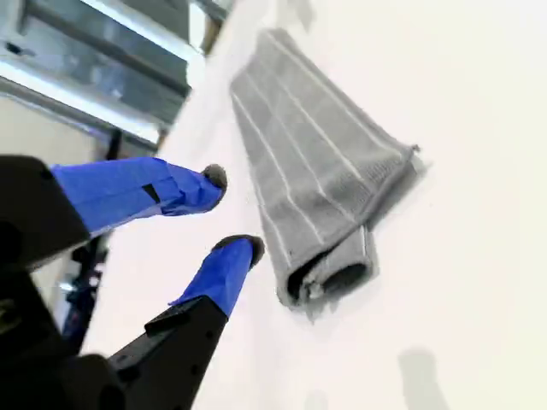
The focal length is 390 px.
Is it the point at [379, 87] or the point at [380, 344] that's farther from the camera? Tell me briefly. The point at [379, 87] sits farther back.
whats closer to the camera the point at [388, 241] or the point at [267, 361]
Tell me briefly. The point at [388, 241] is closer to the camera.
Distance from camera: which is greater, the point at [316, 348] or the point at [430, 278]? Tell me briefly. My answer is the point at [316, 348].
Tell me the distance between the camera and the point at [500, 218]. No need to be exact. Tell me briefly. The depth is 0.17 m.
